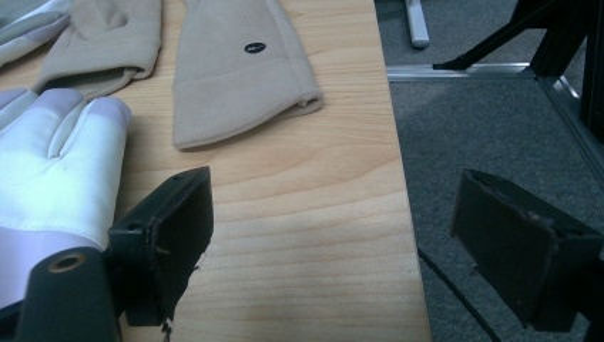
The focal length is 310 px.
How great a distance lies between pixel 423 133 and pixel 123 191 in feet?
3.322

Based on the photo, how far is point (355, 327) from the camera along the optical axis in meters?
0.105

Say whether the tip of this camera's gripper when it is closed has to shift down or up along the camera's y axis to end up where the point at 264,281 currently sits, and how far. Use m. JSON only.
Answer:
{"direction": "down", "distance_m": 0.036}

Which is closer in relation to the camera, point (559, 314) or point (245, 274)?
point (559, 314)

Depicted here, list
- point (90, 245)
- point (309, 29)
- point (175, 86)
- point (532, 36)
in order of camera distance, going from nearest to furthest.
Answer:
1. point (90, 245)
2. point (175, 86)
3. point (309, 29)
4. point (532, 36)

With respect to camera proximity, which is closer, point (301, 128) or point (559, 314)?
point (559, 314)

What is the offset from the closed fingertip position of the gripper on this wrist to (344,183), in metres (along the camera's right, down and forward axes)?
(0.011, -0.001, 0.032)

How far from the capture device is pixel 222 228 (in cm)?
13.5

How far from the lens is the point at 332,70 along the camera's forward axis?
0.205 m

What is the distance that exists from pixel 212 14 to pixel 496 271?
0.829 ft

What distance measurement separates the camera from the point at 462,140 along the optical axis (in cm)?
99.1

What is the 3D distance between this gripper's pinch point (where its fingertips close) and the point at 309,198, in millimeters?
30

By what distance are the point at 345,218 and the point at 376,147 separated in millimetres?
45

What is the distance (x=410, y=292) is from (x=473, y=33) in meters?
1.583

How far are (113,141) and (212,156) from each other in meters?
0.047

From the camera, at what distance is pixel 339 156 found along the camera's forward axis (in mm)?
156

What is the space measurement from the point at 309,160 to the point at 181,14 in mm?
227

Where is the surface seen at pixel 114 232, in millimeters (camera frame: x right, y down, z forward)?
(-37, 12, 61)

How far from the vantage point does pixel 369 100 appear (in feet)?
0.594

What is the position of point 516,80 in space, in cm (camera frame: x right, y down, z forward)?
(79.9, -33.5, 114.3)

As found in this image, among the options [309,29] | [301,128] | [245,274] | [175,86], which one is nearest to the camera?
[245,274]

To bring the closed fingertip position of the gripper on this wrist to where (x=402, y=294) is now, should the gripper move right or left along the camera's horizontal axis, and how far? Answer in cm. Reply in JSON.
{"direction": "right", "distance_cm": 2.7}

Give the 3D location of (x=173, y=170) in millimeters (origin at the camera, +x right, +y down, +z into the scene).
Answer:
(-67, 0, 161)

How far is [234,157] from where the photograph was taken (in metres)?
0.163

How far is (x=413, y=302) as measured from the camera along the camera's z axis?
10.8 centimetres

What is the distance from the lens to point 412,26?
136.7cm

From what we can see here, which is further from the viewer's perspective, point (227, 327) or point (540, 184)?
point (540, 184)
